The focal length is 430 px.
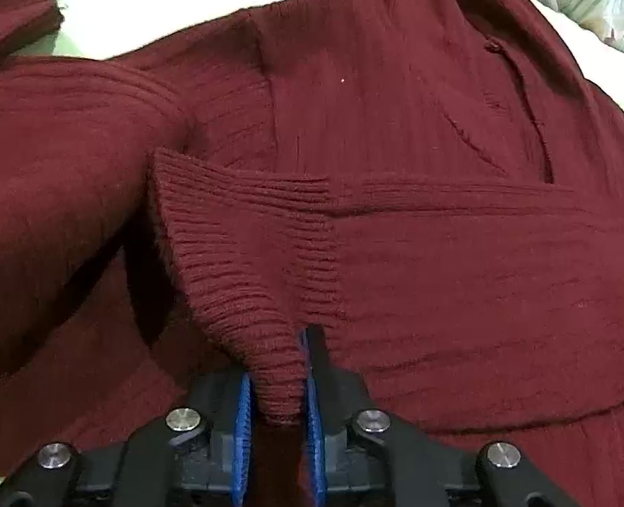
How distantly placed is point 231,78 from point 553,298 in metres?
0.180

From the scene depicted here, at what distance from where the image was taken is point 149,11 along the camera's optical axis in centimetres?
19.4

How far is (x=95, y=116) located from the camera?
0.404 feet

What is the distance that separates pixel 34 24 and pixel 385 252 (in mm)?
195

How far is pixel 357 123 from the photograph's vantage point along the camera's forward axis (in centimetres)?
18.4

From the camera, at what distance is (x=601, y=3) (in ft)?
1.096

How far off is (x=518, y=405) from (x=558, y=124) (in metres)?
0.194

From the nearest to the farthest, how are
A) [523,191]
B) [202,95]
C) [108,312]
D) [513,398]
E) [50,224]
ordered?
1. [50,224]
2. [108,312]
3. [513,398]
4. [202,95]
5. [523,191]

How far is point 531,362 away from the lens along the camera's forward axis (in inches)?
6.18

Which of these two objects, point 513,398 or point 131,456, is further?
point 513,398

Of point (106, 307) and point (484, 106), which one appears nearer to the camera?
point (106, 307)

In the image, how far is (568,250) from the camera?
19.6 centimetres

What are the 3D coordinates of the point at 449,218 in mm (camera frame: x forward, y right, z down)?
(176, 59, -14)

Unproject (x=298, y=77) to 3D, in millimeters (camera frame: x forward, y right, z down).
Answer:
(186, -5, -81)

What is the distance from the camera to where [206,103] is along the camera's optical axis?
171 mm

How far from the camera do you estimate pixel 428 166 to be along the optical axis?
18.7 centimetres

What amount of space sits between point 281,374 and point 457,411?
0.073m

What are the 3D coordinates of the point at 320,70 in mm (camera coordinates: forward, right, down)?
(189, 5, -86)

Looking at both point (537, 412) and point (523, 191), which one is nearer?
point (537, 412)

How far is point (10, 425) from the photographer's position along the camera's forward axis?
93mm

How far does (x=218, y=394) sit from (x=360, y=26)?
0.186 metres

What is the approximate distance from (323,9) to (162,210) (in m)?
0.136

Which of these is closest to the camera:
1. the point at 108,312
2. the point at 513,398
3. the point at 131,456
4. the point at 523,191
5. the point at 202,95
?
the point at 131,456
